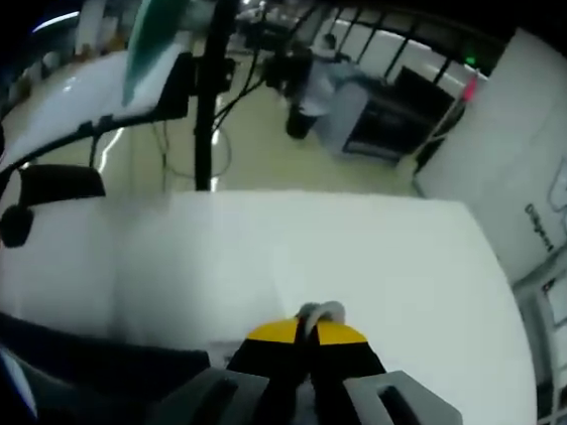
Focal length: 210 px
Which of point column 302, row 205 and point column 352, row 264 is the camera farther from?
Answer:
point column 302, row 205
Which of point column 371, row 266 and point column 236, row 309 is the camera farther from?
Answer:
point column 371, row 266
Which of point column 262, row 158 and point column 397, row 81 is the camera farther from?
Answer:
point column 397, row 81
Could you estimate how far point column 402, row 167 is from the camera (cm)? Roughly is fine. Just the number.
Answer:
216
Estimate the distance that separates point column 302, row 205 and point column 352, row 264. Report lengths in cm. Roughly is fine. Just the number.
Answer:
11
